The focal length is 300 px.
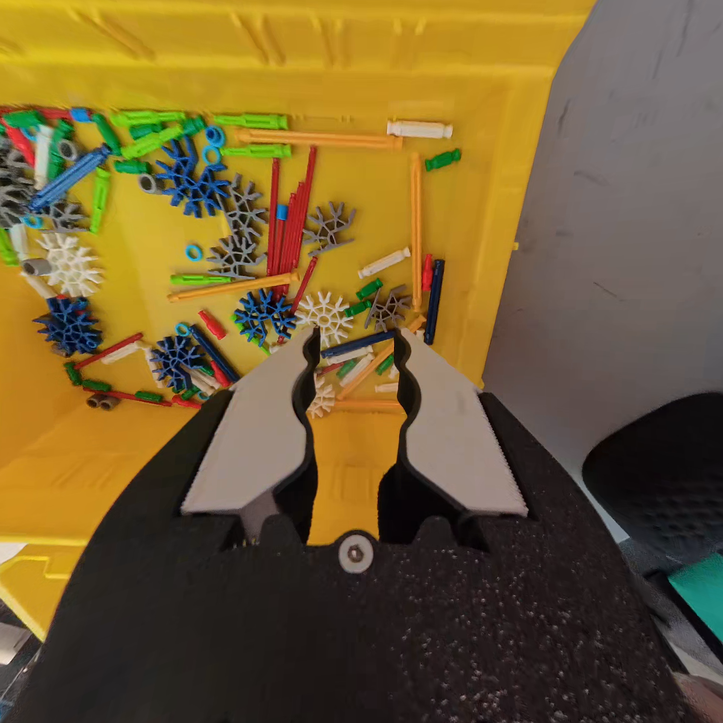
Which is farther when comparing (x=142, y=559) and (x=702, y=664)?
(x=702, y=664)

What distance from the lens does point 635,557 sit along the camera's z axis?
150.3 cm

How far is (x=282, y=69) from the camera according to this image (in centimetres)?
11.3

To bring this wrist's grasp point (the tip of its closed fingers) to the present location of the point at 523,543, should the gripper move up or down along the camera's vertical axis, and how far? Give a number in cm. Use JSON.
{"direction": "down", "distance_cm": 4.9}

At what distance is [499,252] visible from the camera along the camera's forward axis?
13.8 cm

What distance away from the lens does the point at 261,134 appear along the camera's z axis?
6.06 inches

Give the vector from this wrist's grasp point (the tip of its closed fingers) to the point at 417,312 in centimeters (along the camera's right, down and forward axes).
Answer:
(3.6, -1.7, 4.2)

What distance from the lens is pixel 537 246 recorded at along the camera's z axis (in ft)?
0.60

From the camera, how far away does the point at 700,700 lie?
0.23 metres

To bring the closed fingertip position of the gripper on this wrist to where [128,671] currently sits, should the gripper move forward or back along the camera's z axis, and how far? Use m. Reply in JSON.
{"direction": "back", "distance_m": 0.113}

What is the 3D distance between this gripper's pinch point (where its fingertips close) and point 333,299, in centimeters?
5.3

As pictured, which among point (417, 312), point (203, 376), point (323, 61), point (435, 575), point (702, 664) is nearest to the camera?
point (435, 575)

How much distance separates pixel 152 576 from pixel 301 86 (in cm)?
16.7

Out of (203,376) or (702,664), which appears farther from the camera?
(702,664)

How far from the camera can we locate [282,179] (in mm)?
167

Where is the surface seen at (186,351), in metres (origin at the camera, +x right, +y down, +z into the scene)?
(-0.119, -0.007, 0.207)

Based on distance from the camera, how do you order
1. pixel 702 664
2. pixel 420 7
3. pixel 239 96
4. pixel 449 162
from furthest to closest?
pixel 702 664 > pixel 449 162 > pixel 239 96 > pixel 420 7

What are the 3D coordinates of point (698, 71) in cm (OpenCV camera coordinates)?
(16.3, -14.0, 14.7)

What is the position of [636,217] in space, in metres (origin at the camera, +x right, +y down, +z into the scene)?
(0.159, -0.083, 0.176)

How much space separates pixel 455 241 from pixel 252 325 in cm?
13.1

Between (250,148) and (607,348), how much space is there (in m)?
0.26

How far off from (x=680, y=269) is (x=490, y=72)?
177mm

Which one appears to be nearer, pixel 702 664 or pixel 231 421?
pixel 231 421

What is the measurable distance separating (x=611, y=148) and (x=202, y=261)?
23.7cm

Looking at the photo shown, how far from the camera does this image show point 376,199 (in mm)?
170

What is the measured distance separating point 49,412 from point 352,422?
21.1 cm

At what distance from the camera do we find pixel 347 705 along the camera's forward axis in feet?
0.12
